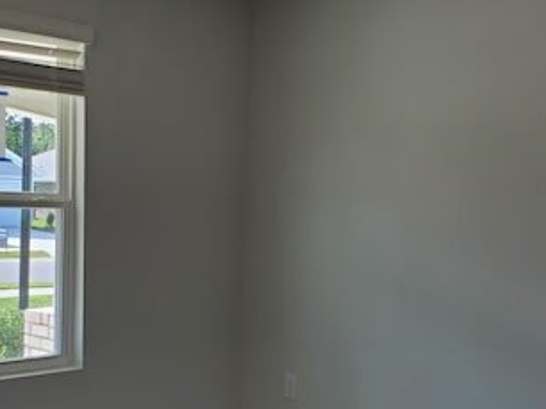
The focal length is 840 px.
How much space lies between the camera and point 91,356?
365 centimetres

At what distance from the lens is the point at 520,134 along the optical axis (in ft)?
10.9

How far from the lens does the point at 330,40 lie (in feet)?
13.0

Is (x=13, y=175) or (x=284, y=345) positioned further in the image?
(x=284, y=345)

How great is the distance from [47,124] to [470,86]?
1.77 metres

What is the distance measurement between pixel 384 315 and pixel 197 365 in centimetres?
100

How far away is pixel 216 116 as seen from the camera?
4164 millimetres

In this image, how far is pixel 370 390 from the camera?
12.3 feet

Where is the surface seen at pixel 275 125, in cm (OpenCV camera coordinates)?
(1, -38, 418)

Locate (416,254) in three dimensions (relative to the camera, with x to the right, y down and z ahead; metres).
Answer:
(0.60, 0.22, 3.60)

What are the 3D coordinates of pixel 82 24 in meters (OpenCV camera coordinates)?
(-0.81, -0.77, 3.58)

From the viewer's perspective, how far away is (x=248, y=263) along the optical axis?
14.0ft

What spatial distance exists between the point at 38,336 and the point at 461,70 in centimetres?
210

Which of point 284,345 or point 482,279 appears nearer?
point 482,279

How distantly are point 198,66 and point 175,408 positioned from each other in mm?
1656

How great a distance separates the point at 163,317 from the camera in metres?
3.94

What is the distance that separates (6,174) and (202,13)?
1.27 m

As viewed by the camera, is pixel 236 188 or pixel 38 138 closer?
pixel 38 138

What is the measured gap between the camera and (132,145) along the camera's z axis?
3.79m

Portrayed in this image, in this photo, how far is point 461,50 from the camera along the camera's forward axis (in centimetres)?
351

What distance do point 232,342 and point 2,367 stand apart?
1.27 m
